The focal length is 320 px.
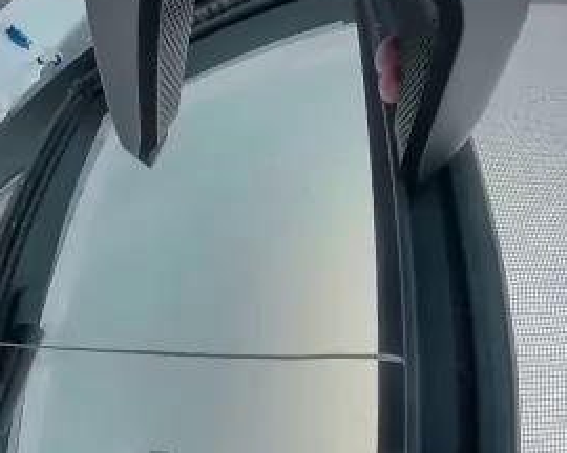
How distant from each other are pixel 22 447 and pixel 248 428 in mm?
312

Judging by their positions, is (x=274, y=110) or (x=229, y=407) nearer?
(x=229, y=407)

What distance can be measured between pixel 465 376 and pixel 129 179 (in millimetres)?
411

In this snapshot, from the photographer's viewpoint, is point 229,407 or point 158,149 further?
point 229,407

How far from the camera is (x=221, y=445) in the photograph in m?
0.175

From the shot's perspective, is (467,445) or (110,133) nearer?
(467,445)

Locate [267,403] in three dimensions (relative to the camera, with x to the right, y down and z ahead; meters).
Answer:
(-0.010, 0.112, 0.180)

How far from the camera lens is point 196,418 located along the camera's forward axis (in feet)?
0.632

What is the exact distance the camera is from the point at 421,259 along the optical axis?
0.384 ft

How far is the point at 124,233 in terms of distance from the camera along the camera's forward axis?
13.16 inches

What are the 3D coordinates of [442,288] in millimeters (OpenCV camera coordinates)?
(59, 21, 109)

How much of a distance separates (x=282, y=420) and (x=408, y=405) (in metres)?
0.107

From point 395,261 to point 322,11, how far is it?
36.7cm

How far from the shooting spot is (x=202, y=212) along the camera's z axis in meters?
0.296

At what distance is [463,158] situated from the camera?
0.126 meters

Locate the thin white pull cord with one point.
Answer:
(200,357)

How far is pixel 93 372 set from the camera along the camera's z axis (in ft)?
0.834

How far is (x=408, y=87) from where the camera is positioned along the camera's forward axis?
106mm
